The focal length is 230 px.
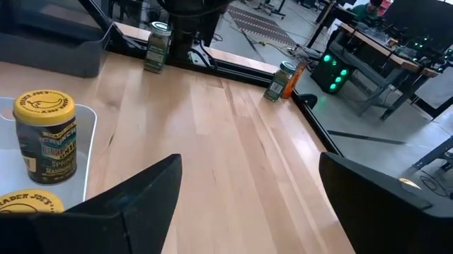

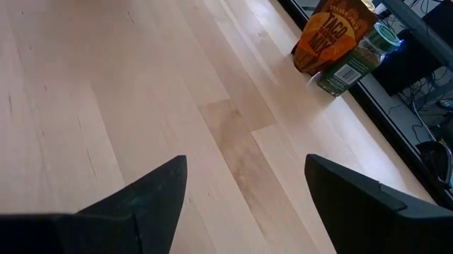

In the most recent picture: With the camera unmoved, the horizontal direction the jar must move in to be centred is left.
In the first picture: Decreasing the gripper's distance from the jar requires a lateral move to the left.
